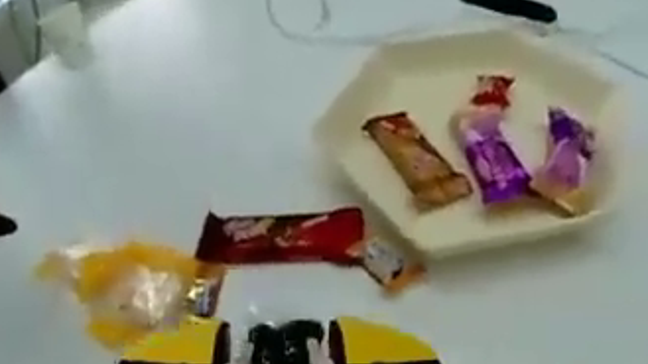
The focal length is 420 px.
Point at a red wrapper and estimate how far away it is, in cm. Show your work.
Location: (284, 239)
Opposite edges: (201, 236), (365, 236)
Apparent span = 365 − 201 = 164 px
Physical span ≈ 9.7 cm
Depth = focal length × physical span ÷ apparent span = 420 × 9.7 ÷ 164 = 24.8 cm
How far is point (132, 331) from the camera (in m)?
0.205
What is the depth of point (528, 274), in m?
0.181
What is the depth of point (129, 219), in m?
0.287
